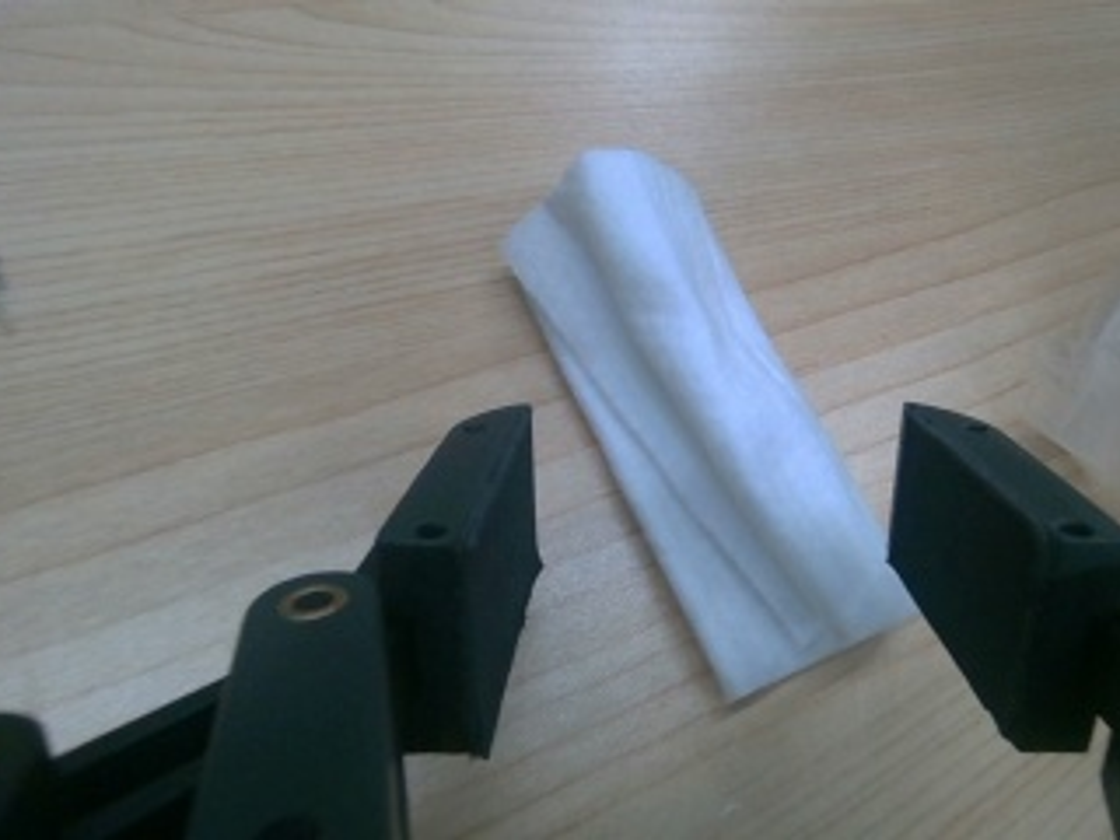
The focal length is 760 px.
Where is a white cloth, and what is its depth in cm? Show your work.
Pixel: (764, 533)
Endpoints: (578, 165), (824, 653)
Apparent size = √((824 − 578)² + (653 − 165)²) = 546 px
Physical size ≈ 9.3 cm
Distance from the camera = focal length × physical size ÷ apparent size = 760 × 9.3 ÷ 546 = 12.9 cm
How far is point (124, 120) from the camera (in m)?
0.149
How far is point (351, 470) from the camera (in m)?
0.128
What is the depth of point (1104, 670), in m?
0.071
